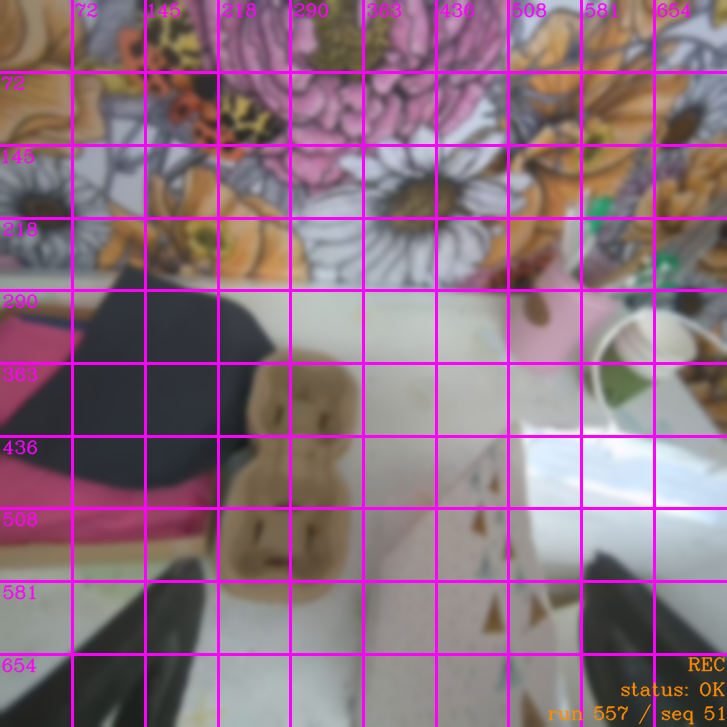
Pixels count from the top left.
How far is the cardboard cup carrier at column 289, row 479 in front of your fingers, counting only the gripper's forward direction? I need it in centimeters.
21.6 centimeters.
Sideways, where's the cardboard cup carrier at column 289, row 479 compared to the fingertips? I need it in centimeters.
9.2 centimeters to the left.
